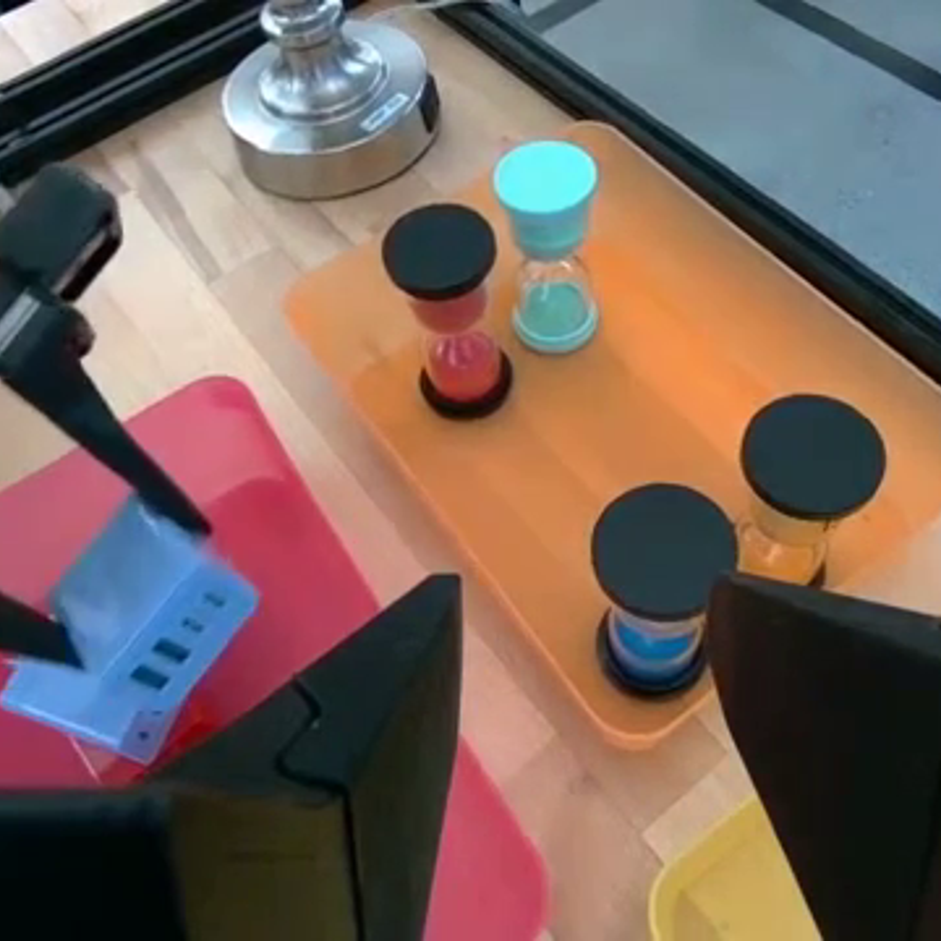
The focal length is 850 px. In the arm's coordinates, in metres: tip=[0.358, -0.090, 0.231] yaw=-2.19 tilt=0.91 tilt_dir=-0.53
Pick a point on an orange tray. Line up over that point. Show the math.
Orange tray: pixel (720, 338)
Where the gripper would land: (622, 855)
Offset right in the picture ≈ 0.065 m
Offset up in the picture ≈ 0.240 m
Picture right, in the arm's axes = (cos(yaw), sin(yaw)) = (cos(-2.19), sin(-2.19)) = (-0.580, -0.814)
Picture up, in the arm's axes = (-sin(yaw), cos(yaw)) = (0.814, -0.580)
Move = offset right * picture right + offset up * picture up = 0.065 * (-0.580, -0.814) + 0.240 * (0.814, -0.580) = (0.158, -0.192) m
New position = tip + move = (0.358, -0.090) + (0.158, -0.192) = (0.516, -0.282) m
Distance to move = sqrt(0.158^2 + (-0.192)^2) = 0.249 m
Already lined up (within 0.02 m)? 0.249 >= 0.02, so no
